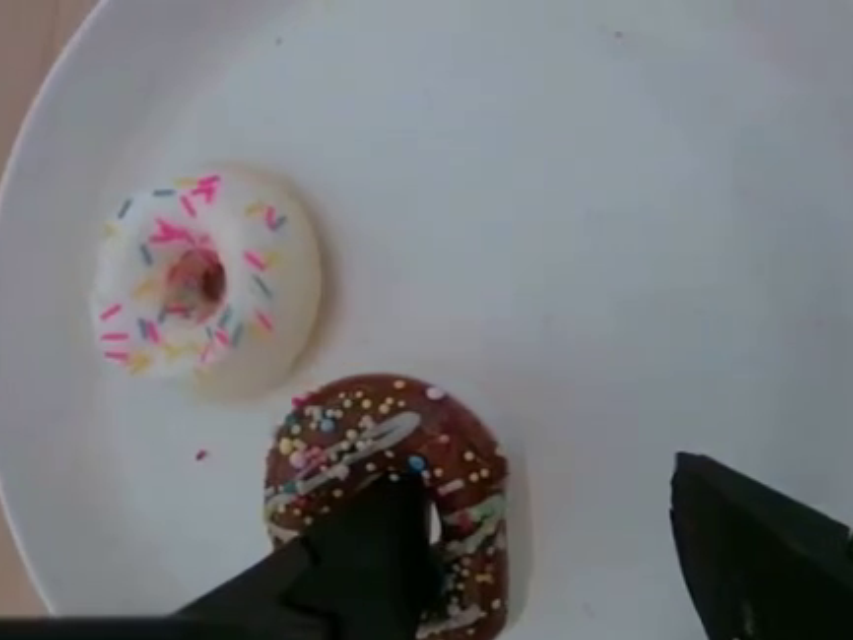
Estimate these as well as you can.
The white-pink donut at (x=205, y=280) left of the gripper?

yes

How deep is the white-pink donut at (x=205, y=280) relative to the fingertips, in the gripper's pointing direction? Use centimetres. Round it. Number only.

4

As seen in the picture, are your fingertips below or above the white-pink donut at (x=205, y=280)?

below

